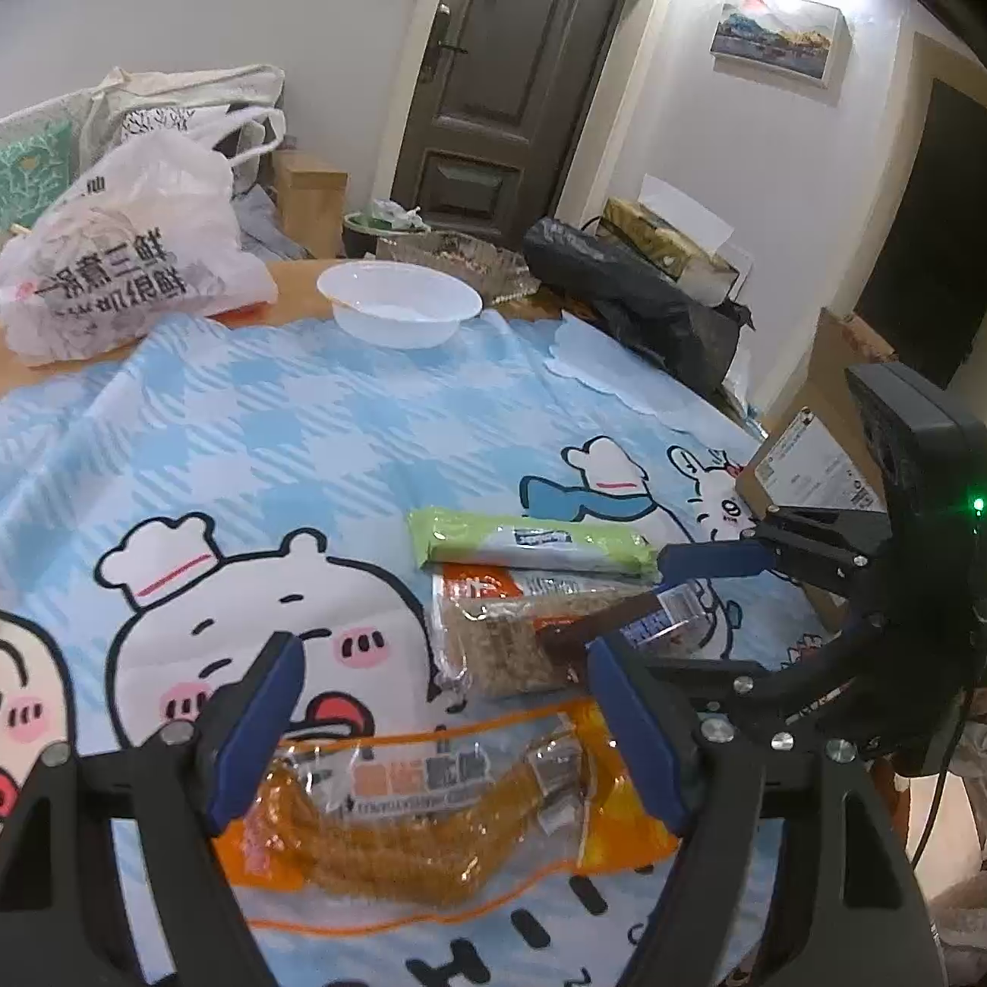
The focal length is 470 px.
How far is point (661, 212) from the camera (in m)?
0.43
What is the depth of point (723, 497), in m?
0.33
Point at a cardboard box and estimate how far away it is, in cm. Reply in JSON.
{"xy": [814, 461], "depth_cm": 25.8}
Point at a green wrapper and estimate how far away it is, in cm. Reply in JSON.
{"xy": [443, 536], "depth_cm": 21.7}
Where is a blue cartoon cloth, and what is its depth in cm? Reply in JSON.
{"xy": [84, 553], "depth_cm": 17.6}
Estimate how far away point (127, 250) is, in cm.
21.8
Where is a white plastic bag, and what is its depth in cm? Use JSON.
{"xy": [139, 241], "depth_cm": 21.7}
